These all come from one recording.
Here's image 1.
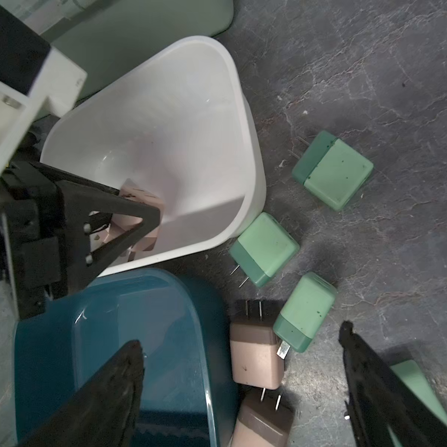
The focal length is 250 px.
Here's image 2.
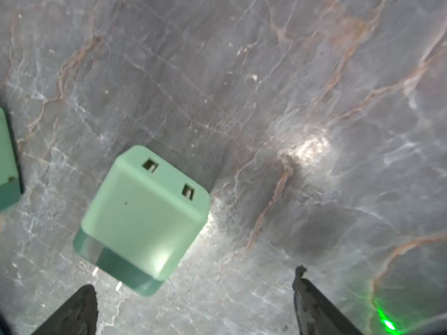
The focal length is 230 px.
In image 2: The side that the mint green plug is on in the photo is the left.
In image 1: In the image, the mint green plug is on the right.
